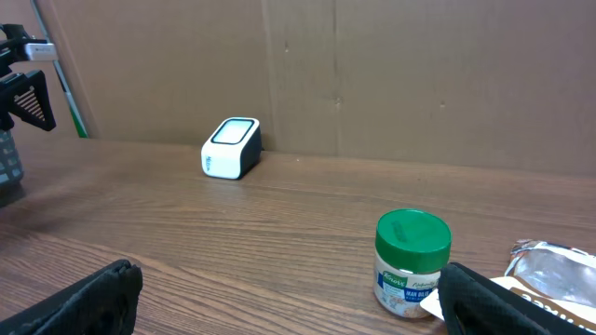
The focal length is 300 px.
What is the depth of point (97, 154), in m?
0.776
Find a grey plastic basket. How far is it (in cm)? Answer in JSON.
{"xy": [15, 175], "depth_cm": 55.9}
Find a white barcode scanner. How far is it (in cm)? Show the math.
Position in the image: (230, 152)
Edges: (202, 147), (261, 147)
Span in pixels = 261 - 202 = 59 px
Real span ~ 11.9 cm
Distance = focal length * real span / span in pixels = 300 * 11.9 / 59 = 60.5 cm
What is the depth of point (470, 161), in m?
0.562
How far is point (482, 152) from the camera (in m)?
0.548
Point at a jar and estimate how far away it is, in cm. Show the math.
Position in the image: (413, 242)
Edges: (403, 316), (417, 210)
Span in pixels = sqrt((417 - 403)**2 + (316 - 210)**2) = 107 px
Real span ~ 9.9 cm
Distance = focal length * real span / span in pixels = 300 * 9.9 / 107 = 27.8 cm
